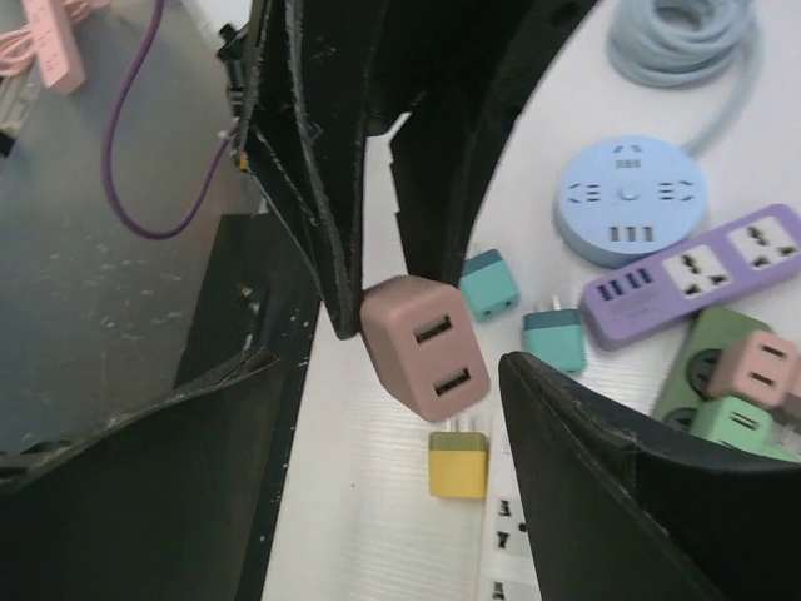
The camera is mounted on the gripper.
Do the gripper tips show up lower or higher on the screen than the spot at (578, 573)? higher
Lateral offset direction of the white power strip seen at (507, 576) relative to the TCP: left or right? right
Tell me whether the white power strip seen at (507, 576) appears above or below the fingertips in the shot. below
